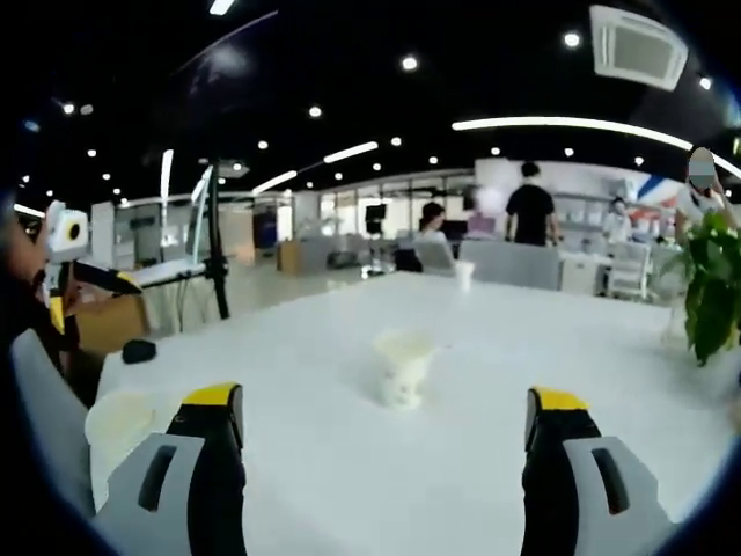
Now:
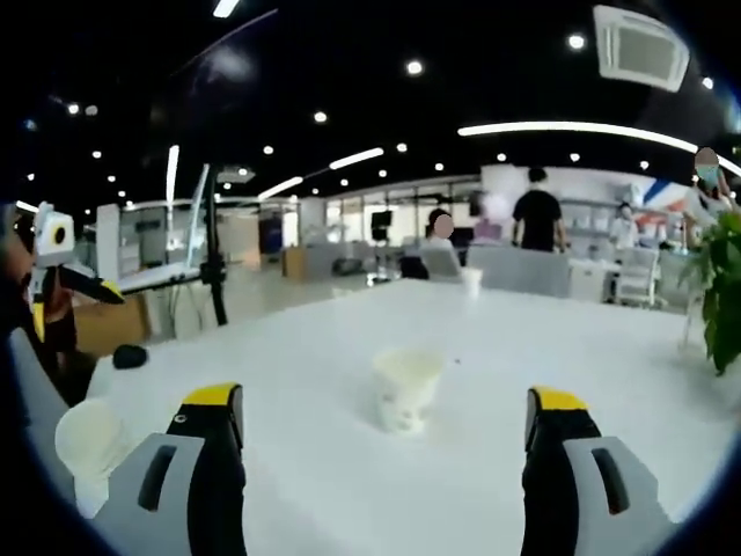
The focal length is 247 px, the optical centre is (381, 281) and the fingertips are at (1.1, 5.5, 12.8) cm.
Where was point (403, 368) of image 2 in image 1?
[401, 350]
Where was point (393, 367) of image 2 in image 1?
[392, 349]
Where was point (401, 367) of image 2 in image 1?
[399, 349]
